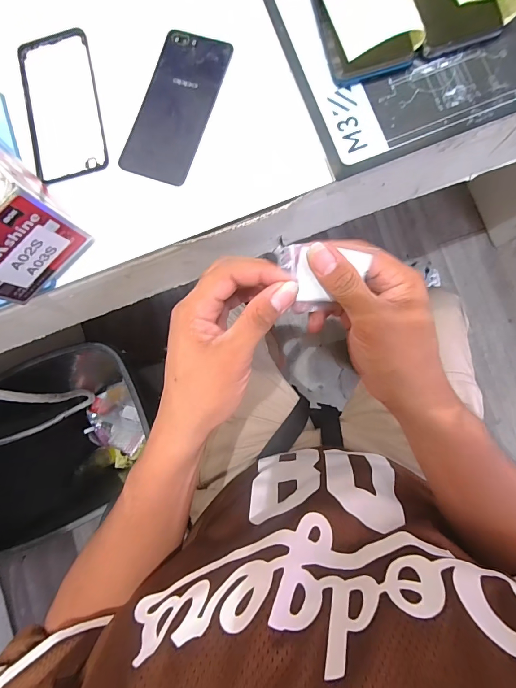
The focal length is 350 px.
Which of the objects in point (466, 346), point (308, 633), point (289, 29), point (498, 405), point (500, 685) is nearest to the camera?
point (500, 685)

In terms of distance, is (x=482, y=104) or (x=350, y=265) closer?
(x=350, y=265)

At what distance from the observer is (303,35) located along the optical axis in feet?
1.085

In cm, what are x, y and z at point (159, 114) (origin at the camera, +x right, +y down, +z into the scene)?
(-9.7, -22.7, 34.6)

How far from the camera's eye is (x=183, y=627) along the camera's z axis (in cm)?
19.5

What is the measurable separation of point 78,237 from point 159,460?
0.704 feet

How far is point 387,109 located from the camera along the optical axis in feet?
1.051

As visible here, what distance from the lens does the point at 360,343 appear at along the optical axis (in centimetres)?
24.3

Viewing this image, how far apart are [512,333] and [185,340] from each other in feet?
3.738

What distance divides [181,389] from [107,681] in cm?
16.0

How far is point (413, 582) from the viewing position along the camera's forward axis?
0.677 feet

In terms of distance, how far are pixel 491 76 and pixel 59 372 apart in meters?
1.078

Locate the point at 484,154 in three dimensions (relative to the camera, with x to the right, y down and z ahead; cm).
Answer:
(24.3, -20.3, 37.6)

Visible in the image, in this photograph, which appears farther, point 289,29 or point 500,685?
point 289,29

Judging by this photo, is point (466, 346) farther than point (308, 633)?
Yes

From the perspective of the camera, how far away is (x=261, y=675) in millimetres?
162

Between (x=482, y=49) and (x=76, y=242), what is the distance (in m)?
0.405

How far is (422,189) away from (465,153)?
0.183ft

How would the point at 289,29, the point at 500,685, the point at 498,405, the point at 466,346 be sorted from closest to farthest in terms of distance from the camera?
the point at 500,685, the point at 289,29, the point at 466,346, the point at 498,405

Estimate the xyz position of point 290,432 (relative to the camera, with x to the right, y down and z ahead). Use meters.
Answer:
(0.049, 0.133, 0.526)

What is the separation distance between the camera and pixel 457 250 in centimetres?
105.3

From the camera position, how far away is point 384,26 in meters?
0.308

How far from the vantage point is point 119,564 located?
27.6cm
